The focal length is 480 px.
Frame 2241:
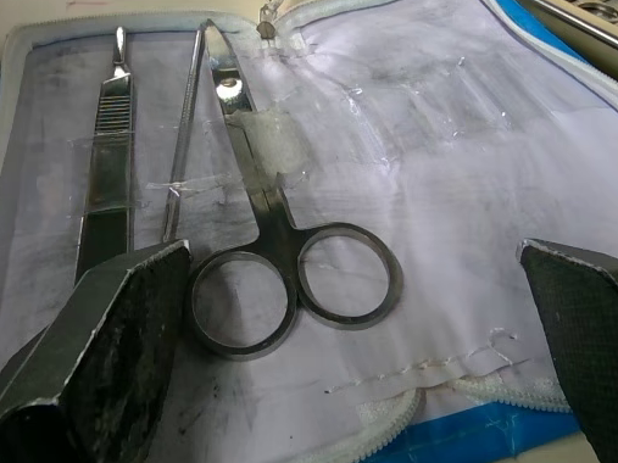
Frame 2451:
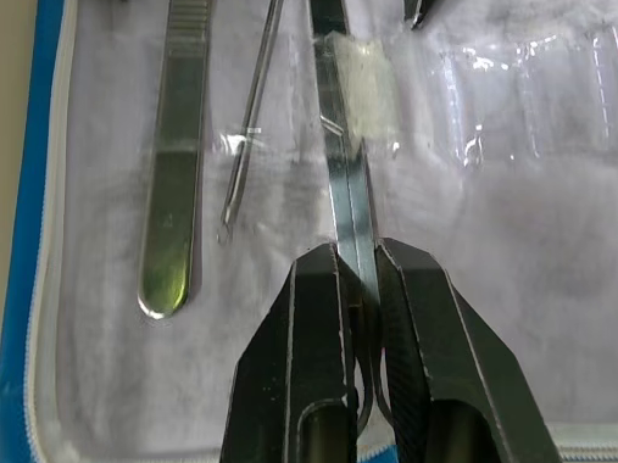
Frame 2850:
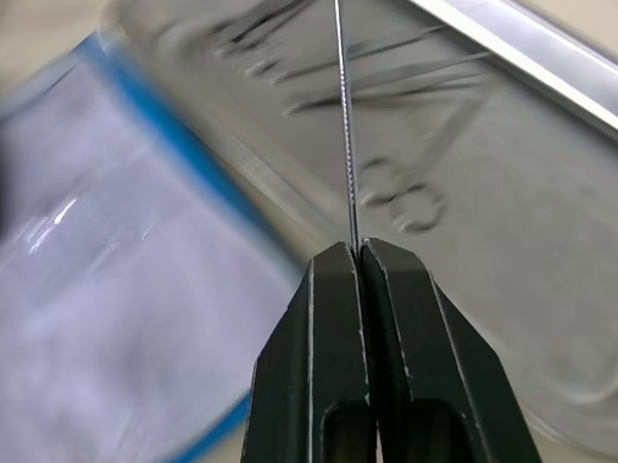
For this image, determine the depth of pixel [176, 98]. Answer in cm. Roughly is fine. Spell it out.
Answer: twenty-one centimetres
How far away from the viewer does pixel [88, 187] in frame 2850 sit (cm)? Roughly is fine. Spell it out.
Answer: nineteen centimetres
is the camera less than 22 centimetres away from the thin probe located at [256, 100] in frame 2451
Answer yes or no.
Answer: yes
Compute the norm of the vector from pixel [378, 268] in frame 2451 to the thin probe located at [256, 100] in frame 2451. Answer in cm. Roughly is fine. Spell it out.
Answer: five centimetres
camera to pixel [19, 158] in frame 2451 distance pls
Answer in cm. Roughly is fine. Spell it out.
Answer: eleven centimetres
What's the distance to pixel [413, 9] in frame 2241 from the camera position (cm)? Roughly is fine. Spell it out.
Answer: seventeen centimetres
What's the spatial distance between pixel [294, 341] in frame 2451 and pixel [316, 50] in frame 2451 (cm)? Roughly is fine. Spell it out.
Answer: eight centimetres
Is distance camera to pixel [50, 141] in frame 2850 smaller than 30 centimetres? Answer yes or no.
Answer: yes
